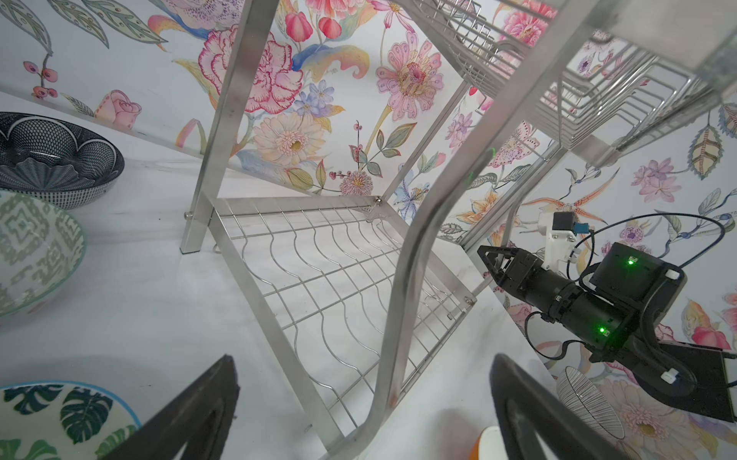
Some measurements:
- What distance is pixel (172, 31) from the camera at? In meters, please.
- 0.386 m
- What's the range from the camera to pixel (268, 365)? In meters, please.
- 0.276 m
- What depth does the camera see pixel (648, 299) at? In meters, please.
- 0.289 m
